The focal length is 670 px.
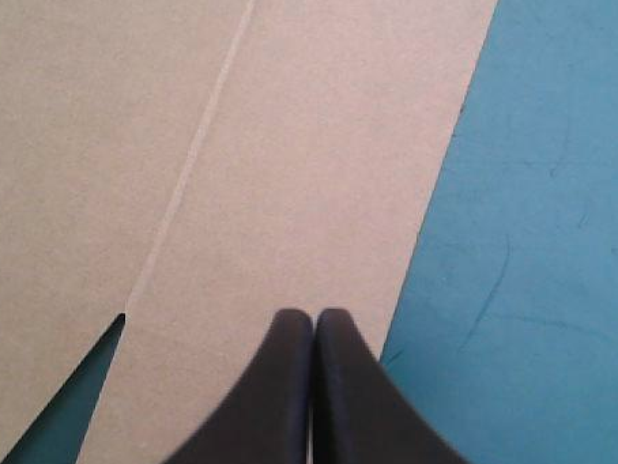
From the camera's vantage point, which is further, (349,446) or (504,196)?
(504,196)

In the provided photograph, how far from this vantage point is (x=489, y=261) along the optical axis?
0.27 meters

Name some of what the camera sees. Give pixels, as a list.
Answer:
- notch (63, 432)

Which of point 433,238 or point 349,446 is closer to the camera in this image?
point 349,446

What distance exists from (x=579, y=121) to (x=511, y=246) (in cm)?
5.9

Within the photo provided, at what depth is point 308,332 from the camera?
0.359 feet

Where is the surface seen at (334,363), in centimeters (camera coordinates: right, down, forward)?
(0.4, 1.9, 9.9)

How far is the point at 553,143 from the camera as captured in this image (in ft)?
0.90

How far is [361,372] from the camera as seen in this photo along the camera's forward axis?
0.316 ft

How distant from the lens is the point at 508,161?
275 mm

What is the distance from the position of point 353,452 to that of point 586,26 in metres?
0.26

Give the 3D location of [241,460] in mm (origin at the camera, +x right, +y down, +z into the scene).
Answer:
(-7, 25, 75)

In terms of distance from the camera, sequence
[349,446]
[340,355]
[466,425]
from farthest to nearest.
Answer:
[466,425]
[340,355]
[349,446]

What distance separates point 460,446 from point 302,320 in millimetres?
174

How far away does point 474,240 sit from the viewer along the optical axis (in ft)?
0.89

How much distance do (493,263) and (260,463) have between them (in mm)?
212

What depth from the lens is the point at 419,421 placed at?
8.6 centimetres

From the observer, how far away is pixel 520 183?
274 millimetres
